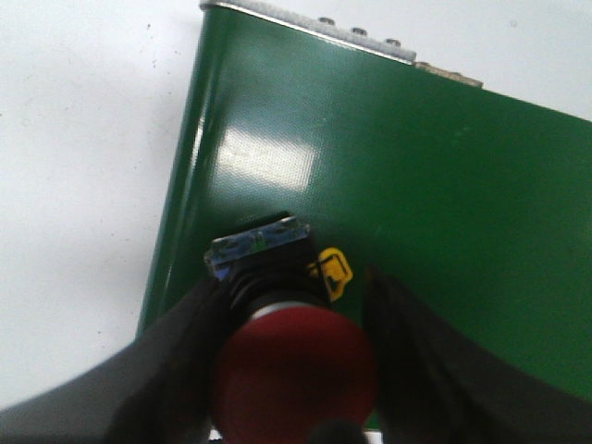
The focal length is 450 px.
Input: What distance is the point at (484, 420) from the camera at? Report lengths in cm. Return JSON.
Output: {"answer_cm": 6.3}
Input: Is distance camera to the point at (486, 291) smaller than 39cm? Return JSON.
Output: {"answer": true}
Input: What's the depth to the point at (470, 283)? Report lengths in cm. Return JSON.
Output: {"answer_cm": 19.9}
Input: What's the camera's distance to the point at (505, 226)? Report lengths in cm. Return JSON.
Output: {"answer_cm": 19.8}
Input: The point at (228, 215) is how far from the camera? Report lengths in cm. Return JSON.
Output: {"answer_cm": 17.1}
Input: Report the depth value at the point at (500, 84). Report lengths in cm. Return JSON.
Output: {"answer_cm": 26.3}
